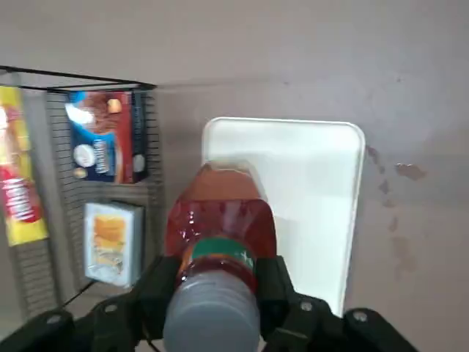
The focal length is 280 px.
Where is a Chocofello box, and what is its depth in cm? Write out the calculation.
Pixel: (100, 119)
Edge pixels: (98, 92), (100, 180)
Size in the image = sqrt((100 - 98)**2 + (180 - 92)**2) = 88 px
Actual size ~ 15.1 cm
Depth = focal length * actual size / size in the image = 280 * 15.1 / 88 = 48.0 cm
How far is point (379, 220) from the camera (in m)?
0.470
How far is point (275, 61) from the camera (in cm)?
45.2
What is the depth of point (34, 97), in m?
0.563
